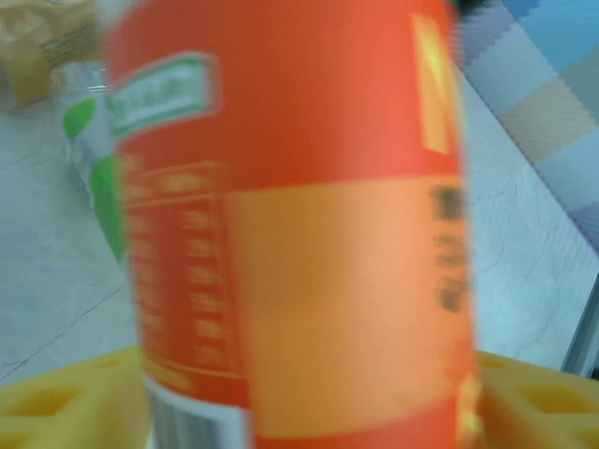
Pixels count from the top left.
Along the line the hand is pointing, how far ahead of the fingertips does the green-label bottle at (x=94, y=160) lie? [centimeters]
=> 9.8
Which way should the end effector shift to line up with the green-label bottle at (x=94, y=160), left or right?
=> left
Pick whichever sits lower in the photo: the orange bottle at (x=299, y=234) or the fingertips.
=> the fingertips
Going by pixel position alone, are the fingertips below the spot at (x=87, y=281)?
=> yes
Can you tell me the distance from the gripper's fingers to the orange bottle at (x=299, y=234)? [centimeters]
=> 5.6
